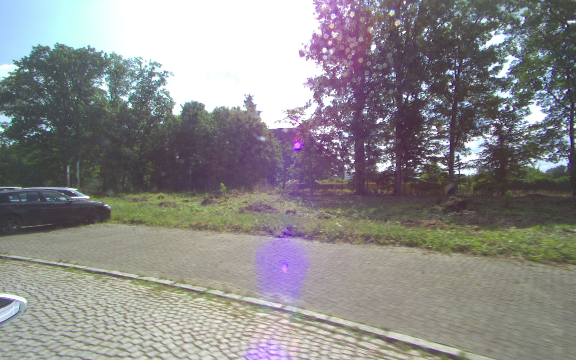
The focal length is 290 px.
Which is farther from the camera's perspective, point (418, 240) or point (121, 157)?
point (121, 157)

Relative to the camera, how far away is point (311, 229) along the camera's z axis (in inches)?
361

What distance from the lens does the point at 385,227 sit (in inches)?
350

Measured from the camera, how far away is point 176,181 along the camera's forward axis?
5917cm

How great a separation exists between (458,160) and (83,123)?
192 ft

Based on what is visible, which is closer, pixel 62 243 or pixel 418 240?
pixel 418 240

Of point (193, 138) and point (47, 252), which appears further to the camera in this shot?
point (193, 138)

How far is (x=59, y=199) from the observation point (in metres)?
11.8

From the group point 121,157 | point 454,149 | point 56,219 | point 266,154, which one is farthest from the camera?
point 266,154

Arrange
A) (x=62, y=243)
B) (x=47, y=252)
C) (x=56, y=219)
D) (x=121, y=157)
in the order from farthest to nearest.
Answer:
1. (x=121, y=157)
2. (x=56, y=219)
3. (x=62, y=243)
4. (x=47, y=252)

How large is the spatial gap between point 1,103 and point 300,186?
47407 mm

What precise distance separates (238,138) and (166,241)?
46418 mm

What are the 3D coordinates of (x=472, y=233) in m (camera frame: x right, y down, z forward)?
(5.14, 1.28, 8.19)

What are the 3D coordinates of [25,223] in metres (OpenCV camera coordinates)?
(-9.18, 1.29, 10.30)

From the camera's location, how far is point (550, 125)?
1300 inches

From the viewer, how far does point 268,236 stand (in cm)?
922

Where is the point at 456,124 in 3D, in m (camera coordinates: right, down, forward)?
(19.53, -6.88, 34.26)

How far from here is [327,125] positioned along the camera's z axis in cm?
4914

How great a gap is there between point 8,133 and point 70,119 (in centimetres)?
789

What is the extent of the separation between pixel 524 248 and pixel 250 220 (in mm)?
8150

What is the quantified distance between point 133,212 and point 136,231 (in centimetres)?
306

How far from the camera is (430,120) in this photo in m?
39.7

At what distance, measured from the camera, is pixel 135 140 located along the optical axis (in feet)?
168
